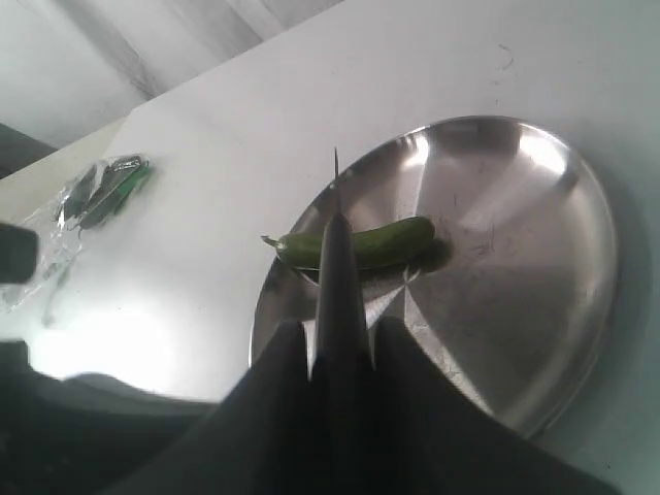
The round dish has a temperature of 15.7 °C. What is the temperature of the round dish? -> The round dish is at 15.7 °C.
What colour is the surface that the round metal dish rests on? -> The dish rests on a white surface.
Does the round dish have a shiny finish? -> Yes, the round dish has a shiny finish.
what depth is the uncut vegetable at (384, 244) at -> About 34.4 cm.
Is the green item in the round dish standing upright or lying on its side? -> The green item is lying on its side.
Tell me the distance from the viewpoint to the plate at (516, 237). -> About 31.0 cm.
